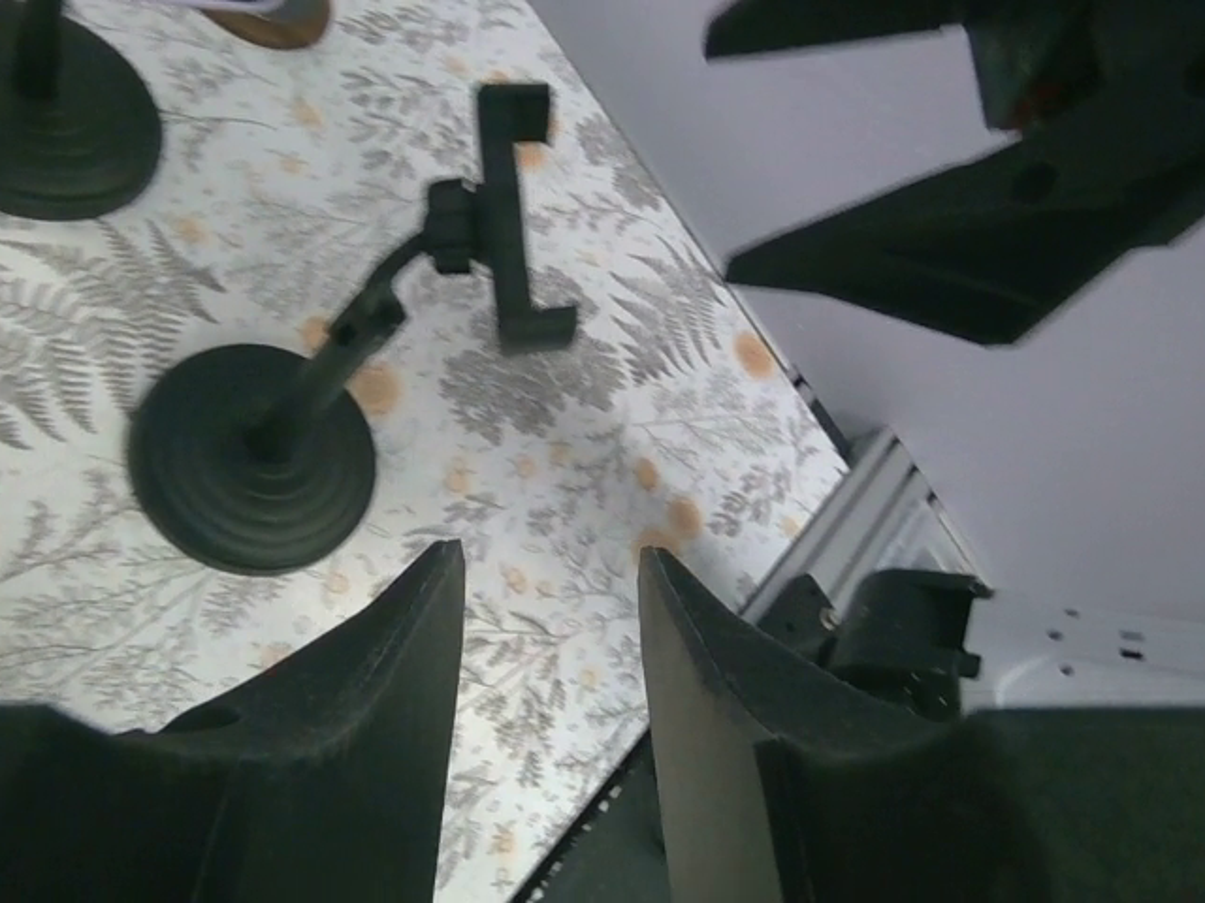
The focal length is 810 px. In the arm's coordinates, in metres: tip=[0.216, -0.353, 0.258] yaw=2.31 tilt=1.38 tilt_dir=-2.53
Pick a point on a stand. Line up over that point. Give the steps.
Stand: pixel (16, 102)
Spot straight below the gripper: (217, 728)
Gap right in the picture ≈ -0.142 m
Gap up in the picture ≈ 0.254 m
Picture right, in the arm's axes = (cos(yaw), sin(yaw)) = (cos(2.31), sin(2.31)) = (-0.674, 0.739)
Picture up, in the arm's axes = (-sin(yaw), cos(yaw)) = (-0.739, -0.674)
Move = gap right * picture right + gap up * picture up = -0.142 * (-0.674, 0.739) + 0.254 * (-0.739, -0.674) = (-0.092, -0.276) m
Target = tip + move = (0.216, -0.353) + (-0.092, -0.276) = (0.124, -0.629) m
Length of the move = sqrt((-0.092)^2 + (-0.276)^2) = 0.291 m
Lined up already (within 0.02 m)? 0.291 >= 0.02, so no
